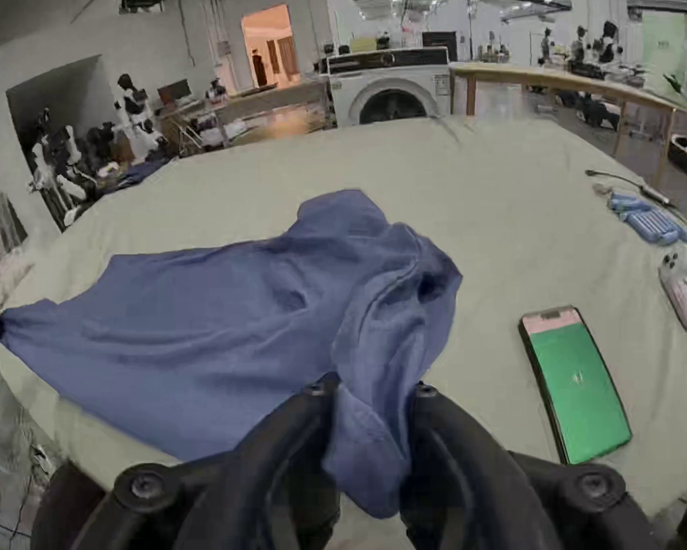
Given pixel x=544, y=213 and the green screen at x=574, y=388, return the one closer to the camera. the green screen at x=574, y=388
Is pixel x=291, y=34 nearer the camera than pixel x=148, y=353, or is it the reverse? pixel x=148, y=353
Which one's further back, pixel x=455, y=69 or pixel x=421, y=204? pixel x=455, y=69
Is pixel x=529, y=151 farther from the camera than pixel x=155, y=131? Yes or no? no
